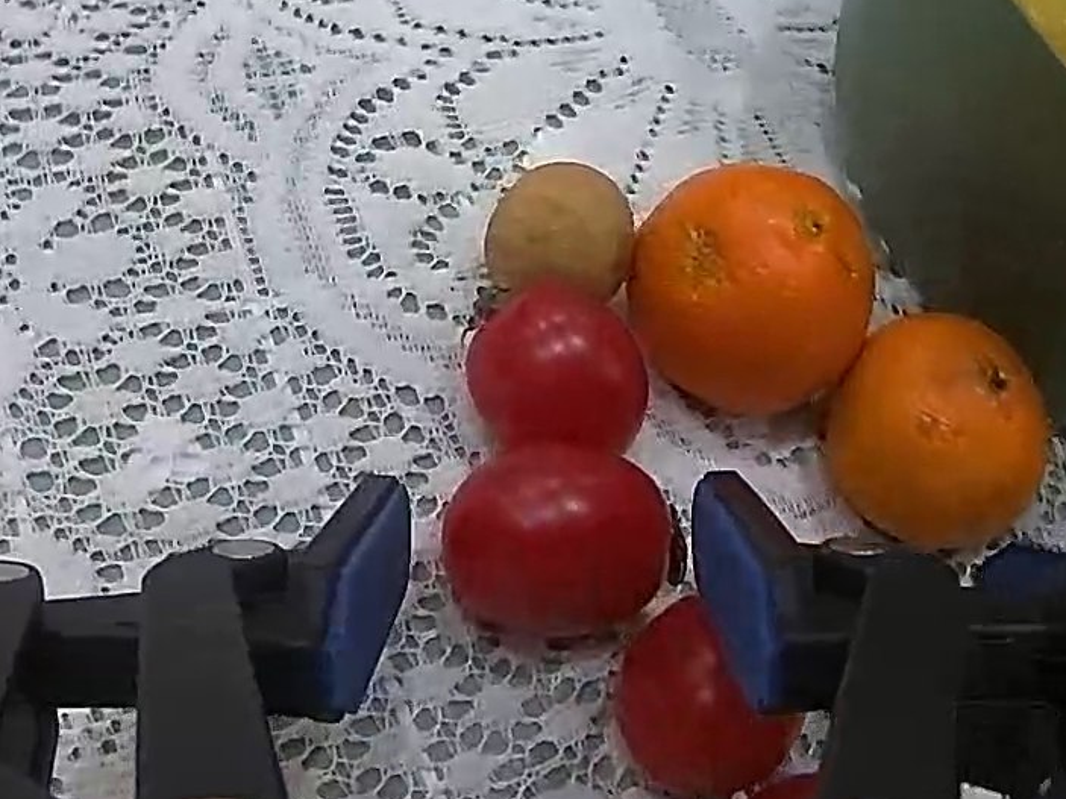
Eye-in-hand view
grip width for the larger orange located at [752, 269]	4.4 cm
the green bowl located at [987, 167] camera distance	20.0 cm
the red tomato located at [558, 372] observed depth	17.7 cm
